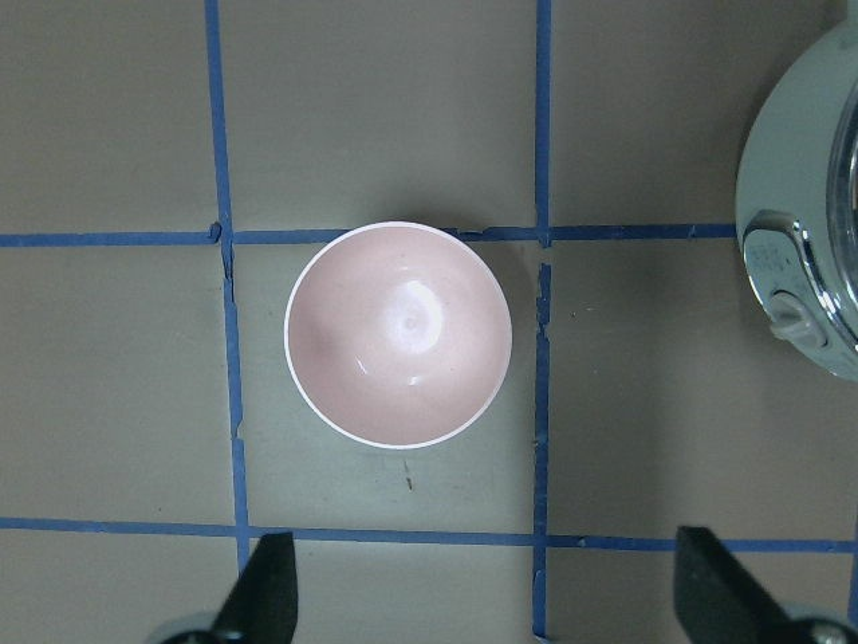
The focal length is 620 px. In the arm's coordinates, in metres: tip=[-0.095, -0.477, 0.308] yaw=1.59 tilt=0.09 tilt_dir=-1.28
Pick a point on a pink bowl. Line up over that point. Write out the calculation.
Pink bowl: at (397, 329)
Where the gripper would land: (486, 357)
Gap right in the image: about -0.068 m
Gap up in the image: about 0.013 m
Image right, in the arm's axes = (cos(yaw), sin(yaw)) = (cos(1.59), sin(1.59)) = (-0.019, 1.000)
Image up, in the arm's axes = (-sin(yaw), cos(yaw)) = (-1.000, -0.019)
Move = gap right * image right + gap up * image up = -0.068 * (-0.019, 1.000) + 0.013 * (-1.000, -0.019) = (-0.012, -0.068) m
Target = tip + move = (-0.095, -0.477) + (-0.012, -0.068) = (-0.107, -0.545) m
Length of the move = sqrt((-0.012)^2 + (-0.068)^2) = 0.069 m
Lined up already (within 0.02 m)? 0.069 >= 0.02, so no
